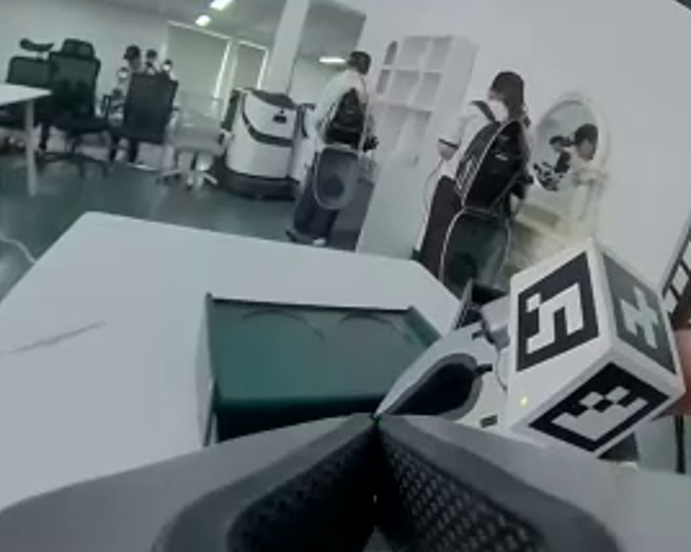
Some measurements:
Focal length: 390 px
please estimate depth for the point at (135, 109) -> 317.0 cm
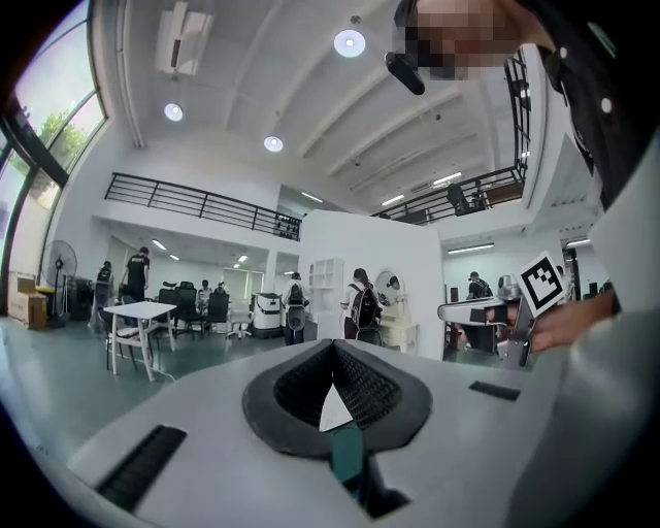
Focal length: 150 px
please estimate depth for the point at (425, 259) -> 197.2 cm
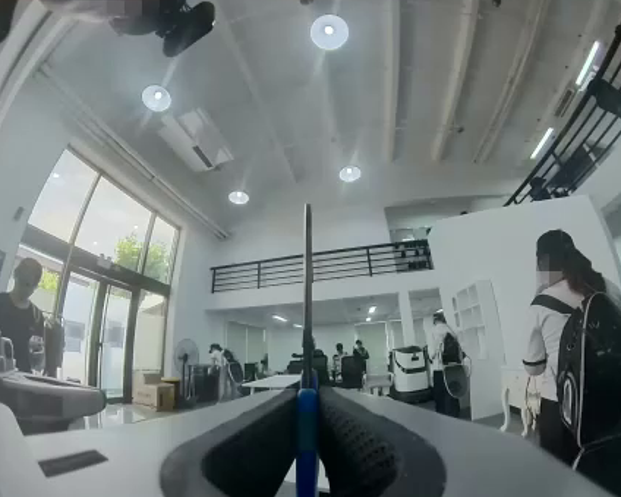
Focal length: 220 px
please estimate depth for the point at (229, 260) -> 624.3 cm
